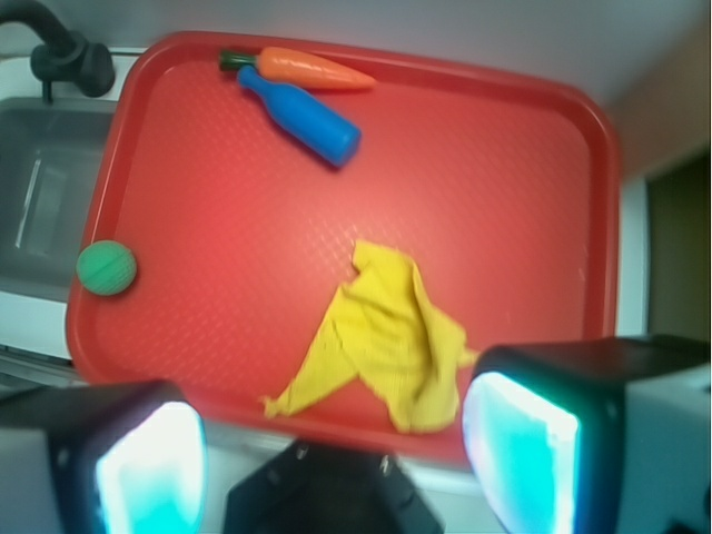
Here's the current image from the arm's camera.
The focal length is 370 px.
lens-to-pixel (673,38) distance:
213 millimetres.
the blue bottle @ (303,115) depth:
269 millimetres.
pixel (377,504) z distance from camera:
239 millimetres.
